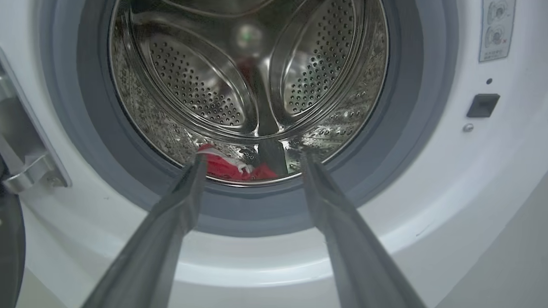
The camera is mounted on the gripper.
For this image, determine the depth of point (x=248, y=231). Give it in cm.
roughly 29.5 cm

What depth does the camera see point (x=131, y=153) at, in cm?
roughly 26.0 cm

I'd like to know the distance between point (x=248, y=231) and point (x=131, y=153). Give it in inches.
roughly 6.5 in

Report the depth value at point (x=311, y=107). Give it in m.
roughly 0.627 m

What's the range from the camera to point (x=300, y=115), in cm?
roughly 63.8 cm

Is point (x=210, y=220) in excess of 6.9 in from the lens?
yes

